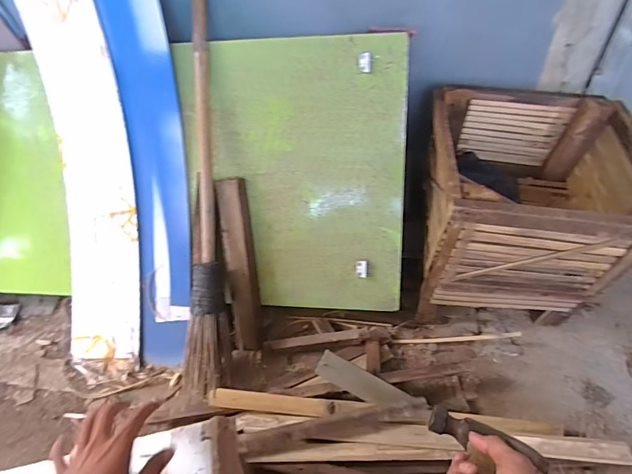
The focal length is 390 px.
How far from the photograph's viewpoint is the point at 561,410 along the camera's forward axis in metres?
0.79

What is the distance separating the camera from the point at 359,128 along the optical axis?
0.81 m

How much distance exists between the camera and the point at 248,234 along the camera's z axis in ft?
2.87

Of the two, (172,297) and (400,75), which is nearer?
(400,75)

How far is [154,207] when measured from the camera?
2.947 ft

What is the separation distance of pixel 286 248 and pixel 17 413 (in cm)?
72.0

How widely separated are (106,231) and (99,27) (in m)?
0.44

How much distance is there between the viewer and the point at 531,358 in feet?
2.84

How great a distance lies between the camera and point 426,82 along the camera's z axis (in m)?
0.94

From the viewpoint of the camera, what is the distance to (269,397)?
788 mm

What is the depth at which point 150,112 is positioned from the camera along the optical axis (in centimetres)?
84.5

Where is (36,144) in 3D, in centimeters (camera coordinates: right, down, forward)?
(-67.3, -22.3, 95.2)

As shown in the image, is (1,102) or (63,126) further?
(1,102)

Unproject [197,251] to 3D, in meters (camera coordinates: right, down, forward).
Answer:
(-0.263, 0.033, 0.877)

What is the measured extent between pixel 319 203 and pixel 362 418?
0.43 m

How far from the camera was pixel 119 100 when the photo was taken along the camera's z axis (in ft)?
2.78

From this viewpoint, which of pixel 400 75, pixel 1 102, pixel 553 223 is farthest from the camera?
pixel 1 102

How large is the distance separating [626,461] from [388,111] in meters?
0.74

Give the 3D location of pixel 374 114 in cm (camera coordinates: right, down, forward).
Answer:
(11.9, -25.0, 80.4)

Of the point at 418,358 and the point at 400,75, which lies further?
the point at 418,358

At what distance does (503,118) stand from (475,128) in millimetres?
59

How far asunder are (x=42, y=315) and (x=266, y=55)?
899mm

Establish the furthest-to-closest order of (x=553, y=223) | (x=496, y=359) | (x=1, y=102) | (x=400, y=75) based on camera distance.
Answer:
(x=1, y=102) > (x=496, y=359) > (x=400, y=75) > (x=553, y=223)
